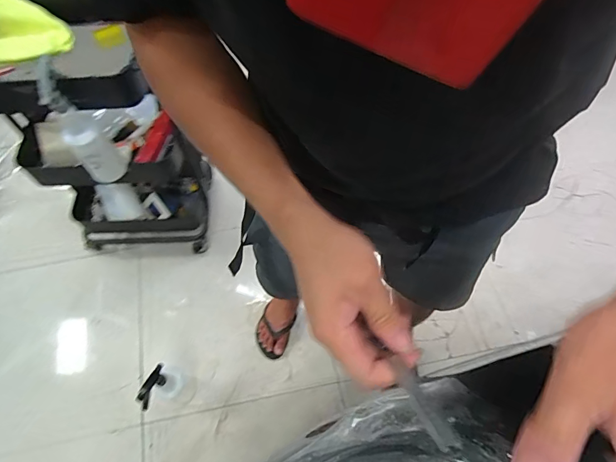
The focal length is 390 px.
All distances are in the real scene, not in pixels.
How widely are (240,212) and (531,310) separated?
107.8 cm

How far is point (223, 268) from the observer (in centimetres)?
138.1

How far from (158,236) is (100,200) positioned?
8.84 inches

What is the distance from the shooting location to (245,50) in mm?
290

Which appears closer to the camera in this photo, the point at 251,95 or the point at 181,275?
the point at 251,95

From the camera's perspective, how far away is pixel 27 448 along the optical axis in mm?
1111

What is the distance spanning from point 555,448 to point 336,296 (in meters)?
0.14

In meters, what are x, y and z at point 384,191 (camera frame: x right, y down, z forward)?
(0.078, -0.040, 0.407)

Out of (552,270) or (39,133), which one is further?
(552,270)

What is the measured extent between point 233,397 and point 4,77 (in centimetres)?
102.2

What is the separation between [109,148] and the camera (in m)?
0.88

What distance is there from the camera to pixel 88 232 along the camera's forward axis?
4.325 ft

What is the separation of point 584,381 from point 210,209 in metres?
1.30

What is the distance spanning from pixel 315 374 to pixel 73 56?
1062 millimetres

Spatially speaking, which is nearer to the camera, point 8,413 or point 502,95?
point 502,95

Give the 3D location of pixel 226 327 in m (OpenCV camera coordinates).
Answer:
(-0.267, 0.313, 1.278)

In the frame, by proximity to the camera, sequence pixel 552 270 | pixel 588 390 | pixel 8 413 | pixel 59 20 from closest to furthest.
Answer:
pixel 588 390, pixel 59 20, pixel 8 413, pixel 552 270

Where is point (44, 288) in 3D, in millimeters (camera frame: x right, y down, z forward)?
(-956, 206, 1380)

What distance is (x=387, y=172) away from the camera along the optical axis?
38.8 centimetres

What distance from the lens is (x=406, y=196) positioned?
0.41 m

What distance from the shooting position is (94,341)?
1307 mm

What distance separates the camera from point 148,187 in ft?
4.21

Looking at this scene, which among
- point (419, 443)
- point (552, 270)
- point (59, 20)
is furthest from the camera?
point (552, 270)
